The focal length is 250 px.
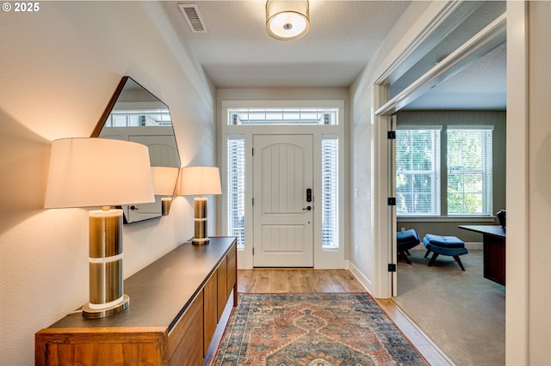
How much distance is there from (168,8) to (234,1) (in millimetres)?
564

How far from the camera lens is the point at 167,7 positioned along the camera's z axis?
2059 millimetres

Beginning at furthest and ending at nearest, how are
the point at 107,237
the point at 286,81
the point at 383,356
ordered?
1. the point at 286,81
2. the point at 383,356
3. the point at 107,237

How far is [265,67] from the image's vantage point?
3131 mm

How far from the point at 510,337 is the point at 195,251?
1.96m

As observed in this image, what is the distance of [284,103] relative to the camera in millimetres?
3750

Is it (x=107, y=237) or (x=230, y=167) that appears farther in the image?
(x=230, y=167)

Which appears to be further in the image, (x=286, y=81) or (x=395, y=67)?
(x=286, y=81)

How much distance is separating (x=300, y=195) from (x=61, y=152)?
309 cm

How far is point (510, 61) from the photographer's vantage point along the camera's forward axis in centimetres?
118

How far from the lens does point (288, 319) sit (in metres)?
2.33

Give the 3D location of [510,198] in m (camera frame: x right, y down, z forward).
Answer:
(1.12, 0.08, 1.19)

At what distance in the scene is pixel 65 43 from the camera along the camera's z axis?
1.09 meters

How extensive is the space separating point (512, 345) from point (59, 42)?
2.44 metres

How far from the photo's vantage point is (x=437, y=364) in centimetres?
175

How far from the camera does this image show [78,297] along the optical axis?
3.79 ft

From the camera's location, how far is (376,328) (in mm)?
2178

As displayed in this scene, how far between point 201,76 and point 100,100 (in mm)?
1912

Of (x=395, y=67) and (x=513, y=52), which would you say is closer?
(x=513, y=52)

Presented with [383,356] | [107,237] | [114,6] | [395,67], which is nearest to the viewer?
[107,237]

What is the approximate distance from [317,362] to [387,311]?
3.59 ft

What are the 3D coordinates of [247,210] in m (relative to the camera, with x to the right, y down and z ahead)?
(-0.42, 0.42, 3.74)

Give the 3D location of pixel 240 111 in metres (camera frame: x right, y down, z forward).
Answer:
(-0.53, -1.10, 3.84)
